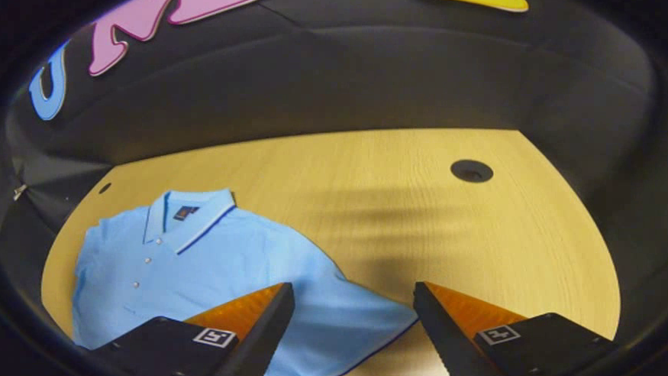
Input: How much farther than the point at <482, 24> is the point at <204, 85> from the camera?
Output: 131 mm
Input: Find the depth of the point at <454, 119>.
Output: 388 mm
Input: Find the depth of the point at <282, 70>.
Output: 340 mm
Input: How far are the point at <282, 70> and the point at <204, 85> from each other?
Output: 148 mm
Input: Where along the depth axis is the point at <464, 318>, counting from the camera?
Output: 82 mm
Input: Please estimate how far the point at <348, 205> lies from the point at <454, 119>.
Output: 276 mm
